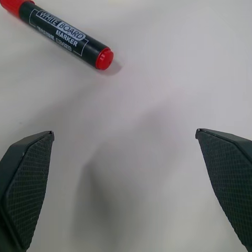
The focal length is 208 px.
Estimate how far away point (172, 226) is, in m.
0.110
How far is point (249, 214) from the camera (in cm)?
6.5
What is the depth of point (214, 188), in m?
0.085
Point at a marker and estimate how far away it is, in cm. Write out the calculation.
Position in the image: (57, 33)
Opposite edges: (50, 39), (62, 20)
Size in pixels = sqrt((62 - 50)**2 + (39 - 20)**2) = 22 px
Physical size ~ 1.6 cm
Distance from the camera = focal length * physical size / size in pixels = 208 * 1.6 / 22 = 15.1 cm
